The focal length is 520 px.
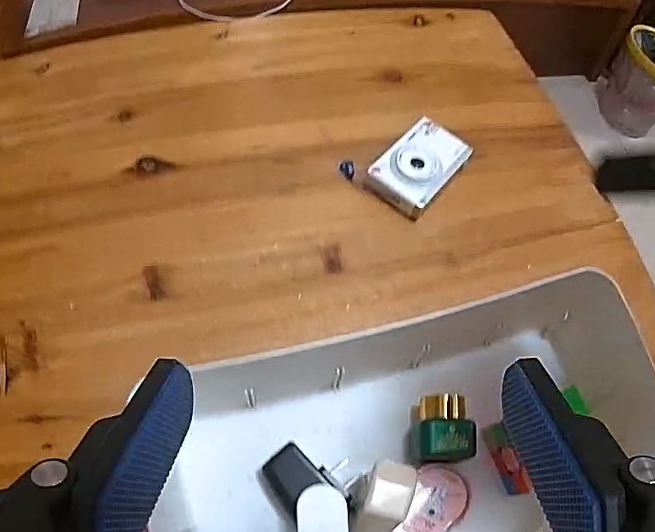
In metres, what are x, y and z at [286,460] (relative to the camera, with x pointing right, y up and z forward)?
(-0.025, -0.116, 0.293)

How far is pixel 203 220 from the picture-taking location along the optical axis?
392 mm

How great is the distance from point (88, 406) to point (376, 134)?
0.325 m

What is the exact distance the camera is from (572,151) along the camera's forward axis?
1.529 feet

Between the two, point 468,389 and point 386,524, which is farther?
point 468,389

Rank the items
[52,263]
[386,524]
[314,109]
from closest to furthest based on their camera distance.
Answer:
[386,524] < [52,263] < [314,109]

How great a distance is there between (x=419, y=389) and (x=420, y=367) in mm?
16

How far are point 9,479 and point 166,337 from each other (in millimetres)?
157

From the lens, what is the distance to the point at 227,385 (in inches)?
11.24

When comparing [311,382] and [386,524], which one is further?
[311,382]

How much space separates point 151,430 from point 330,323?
0.885 ft

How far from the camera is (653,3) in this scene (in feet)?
4.003

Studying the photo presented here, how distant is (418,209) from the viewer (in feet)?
1.296

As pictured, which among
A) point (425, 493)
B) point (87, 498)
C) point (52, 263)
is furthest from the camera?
point (52, 263)

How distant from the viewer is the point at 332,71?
483mm

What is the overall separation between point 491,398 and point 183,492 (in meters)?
0.216

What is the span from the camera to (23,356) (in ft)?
1.070

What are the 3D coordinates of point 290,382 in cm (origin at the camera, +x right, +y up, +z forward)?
(-2.3, -7.1, 30.7)

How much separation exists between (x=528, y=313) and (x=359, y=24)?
0.369m

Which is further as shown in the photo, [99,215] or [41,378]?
[99,215]

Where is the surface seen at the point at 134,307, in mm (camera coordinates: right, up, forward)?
(-139, -31, 354)

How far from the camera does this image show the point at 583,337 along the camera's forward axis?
334mm

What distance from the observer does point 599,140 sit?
1367 mm
